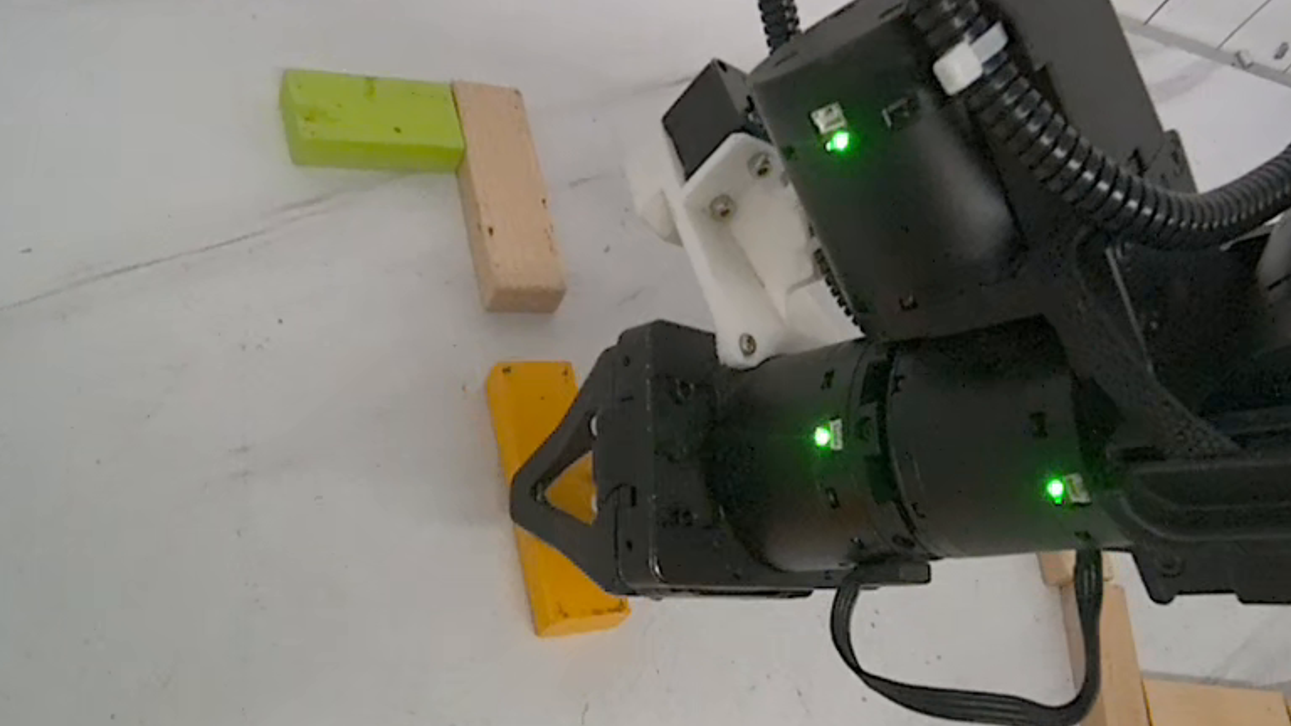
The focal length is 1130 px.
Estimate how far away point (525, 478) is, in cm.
35.6
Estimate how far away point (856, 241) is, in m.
0.232
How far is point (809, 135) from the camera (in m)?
0.223
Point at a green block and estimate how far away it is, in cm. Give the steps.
Pixel: (362, 121)
Edge pixels: (283, 115), (459, 128)
Size in pixels = √((459 - 283)² + (128 - 115)²) = 176 px
Actual size ≈ 6.1 cm
Distance = focal length · actual size / size in pixels = 1130 · 6.1 / 176 = 39.2 cm
